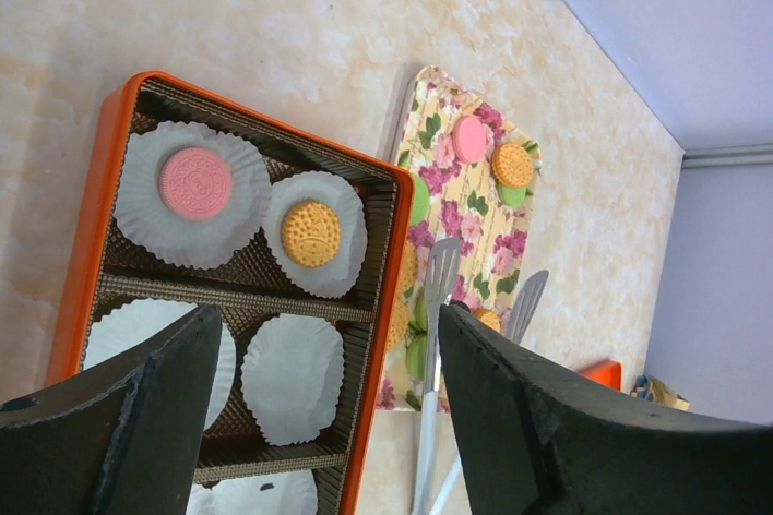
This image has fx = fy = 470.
Which way does the orange cookie at pixel 311,231 slide in the picture if it's pulled toward the pink cookie at pixel 195,181, right or left? left
If the orange cookie at pixel 311,231 rolls and bumps the pink cookie at pixel 195,181, does the pink cookie at pixel 195,181 get pushed right or left as the camera sees it? left
Should a planner that only sees the right half of the picture be able to grasp the tray at pixel 118,274? no
